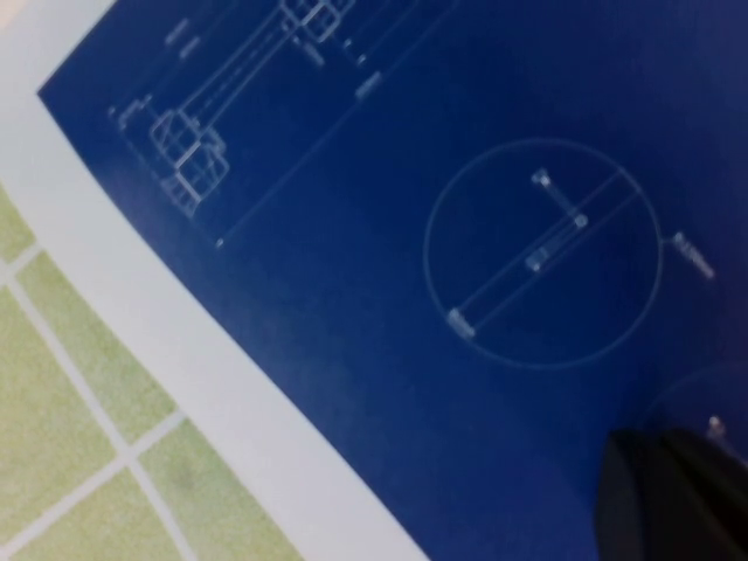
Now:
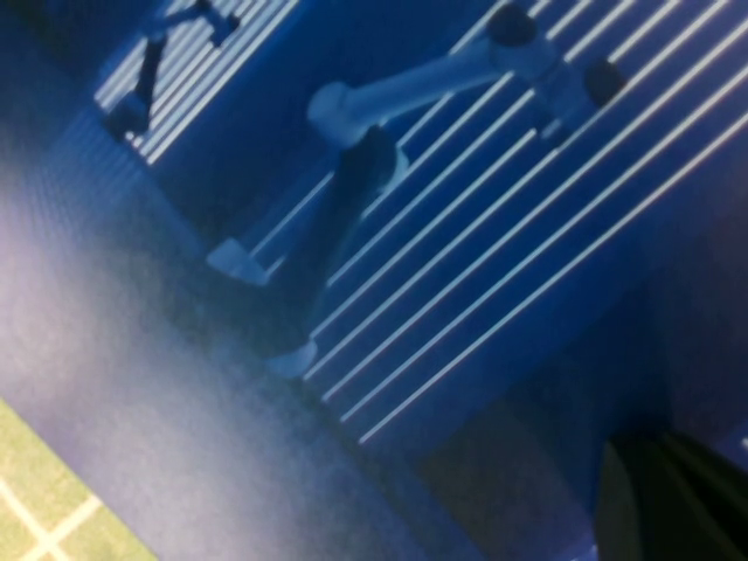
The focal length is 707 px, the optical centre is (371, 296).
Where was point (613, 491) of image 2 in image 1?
on the gripper
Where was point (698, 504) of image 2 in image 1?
on the gripper
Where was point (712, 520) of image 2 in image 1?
on the gripper
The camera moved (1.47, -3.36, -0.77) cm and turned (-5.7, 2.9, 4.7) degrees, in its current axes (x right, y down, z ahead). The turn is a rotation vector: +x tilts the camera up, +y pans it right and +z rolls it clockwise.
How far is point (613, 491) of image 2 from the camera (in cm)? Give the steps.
In image 1: it moves with the camera, so can't triangulate
Depth ≈ 11.0 cm
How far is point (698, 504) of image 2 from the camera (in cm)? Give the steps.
In image 1: it moves with the camera, so can't triangulate
Depth ≈ 9.1 cm
